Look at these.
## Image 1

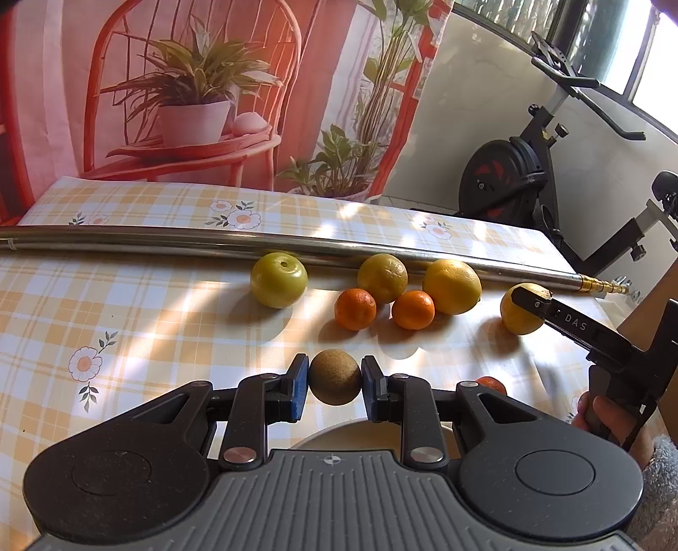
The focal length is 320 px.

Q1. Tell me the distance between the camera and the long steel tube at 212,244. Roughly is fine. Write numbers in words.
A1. eleven inches

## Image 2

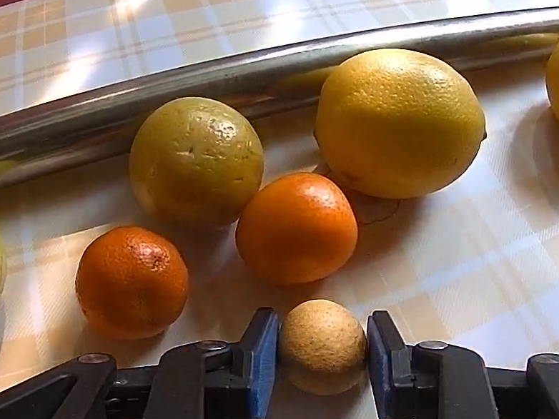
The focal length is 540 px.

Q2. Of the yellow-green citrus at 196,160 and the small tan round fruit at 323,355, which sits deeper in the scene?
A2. the yellow-green citrus

